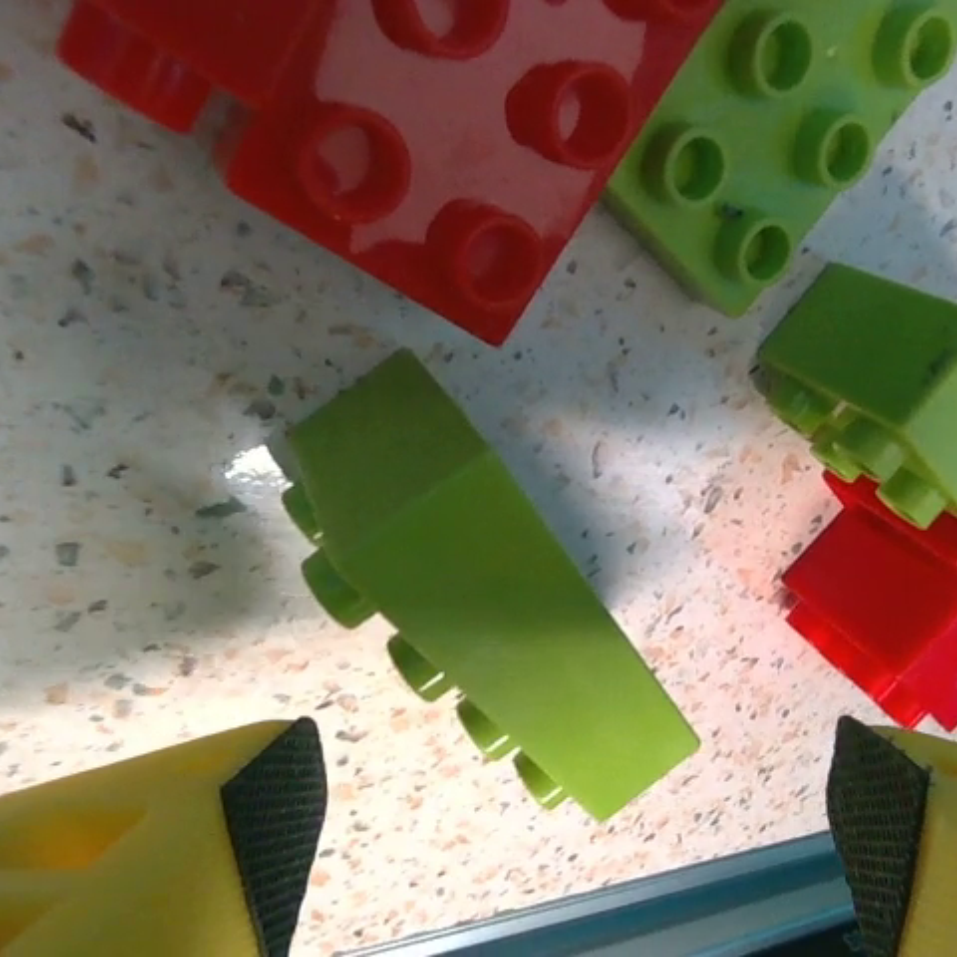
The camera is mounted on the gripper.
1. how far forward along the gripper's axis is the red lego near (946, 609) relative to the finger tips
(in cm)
4.1 cm
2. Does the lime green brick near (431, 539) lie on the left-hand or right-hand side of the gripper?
left
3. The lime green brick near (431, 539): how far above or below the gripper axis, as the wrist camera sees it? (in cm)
3.1 cm up
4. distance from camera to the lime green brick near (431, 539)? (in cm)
7.9 cm
